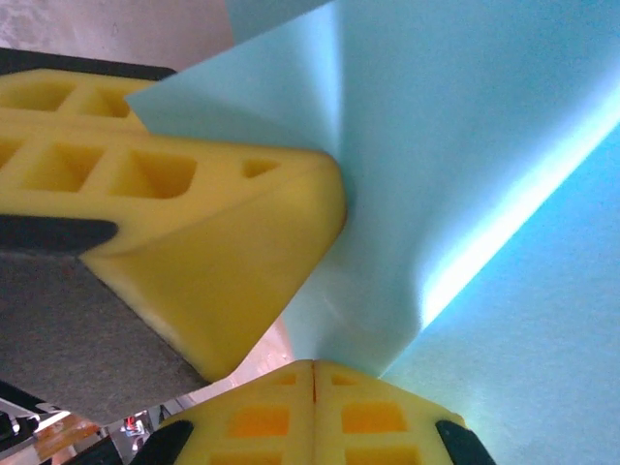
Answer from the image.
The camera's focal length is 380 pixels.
So how far away from us is the spot at column 292, row 129 in this picture? I'd say 0.062 metres.
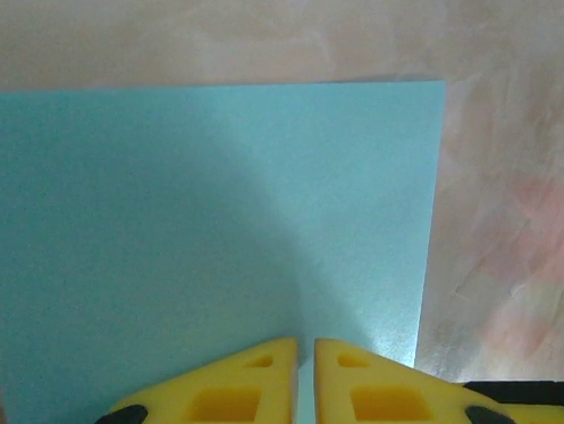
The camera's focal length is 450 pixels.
So how far away from us is the spot at column 512, row 167 in this picture? I'd say 0.149 metres.
